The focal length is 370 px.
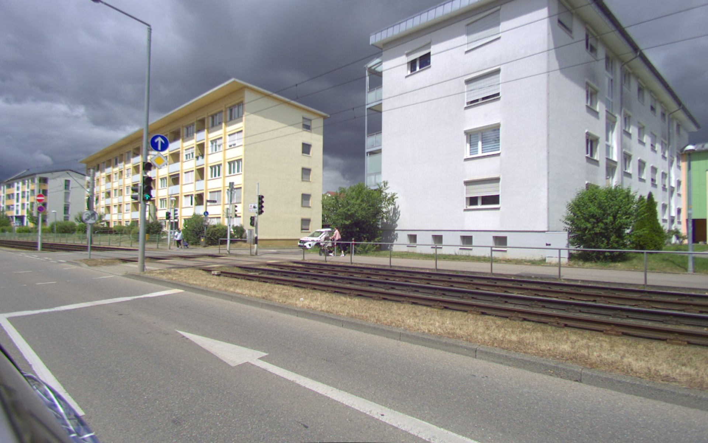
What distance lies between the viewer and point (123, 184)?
57.7m

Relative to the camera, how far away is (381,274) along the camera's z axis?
39.7 ft

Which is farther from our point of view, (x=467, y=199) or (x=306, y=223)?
(x=306, y=223)

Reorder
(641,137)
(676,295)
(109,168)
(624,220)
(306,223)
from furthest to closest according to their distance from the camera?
(109,168), (306,223), (641,137), (624,220), (676,295)

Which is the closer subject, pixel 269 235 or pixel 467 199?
pixel 467 199

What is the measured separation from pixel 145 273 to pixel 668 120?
4159 centimetres

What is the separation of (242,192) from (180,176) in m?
14.0

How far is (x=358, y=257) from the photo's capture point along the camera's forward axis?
20.0 metres

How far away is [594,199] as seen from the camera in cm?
1450

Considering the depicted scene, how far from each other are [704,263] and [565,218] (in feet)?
17.1

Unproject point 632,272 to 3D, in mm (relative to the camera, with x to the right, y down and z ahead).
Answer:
(9567, 1713, 12403)

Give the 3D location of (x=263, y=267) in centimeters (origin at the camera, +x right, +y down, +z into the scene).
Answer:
(-359, 193, 1557)

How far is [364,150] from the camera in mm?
25740

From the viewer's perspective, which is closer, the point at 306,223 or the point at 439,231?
the point at 439,231

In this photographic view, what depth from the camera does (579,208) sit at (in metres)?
14.7

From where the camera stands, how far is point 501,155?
17761mm

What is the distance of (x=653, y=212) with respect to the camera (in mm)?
16273

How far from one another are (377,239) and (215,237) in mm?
15510

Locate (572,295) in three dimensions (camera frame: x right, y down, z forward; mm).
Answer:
(5244, 1718, 8610)

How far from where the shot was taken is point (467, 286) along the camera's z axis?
1021 cm

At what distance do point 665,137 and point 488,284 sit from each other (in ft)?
104

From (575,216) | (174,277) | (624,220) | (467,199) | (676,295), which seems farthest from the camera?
(467,199)

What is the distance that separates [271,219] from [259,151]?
20.9ft
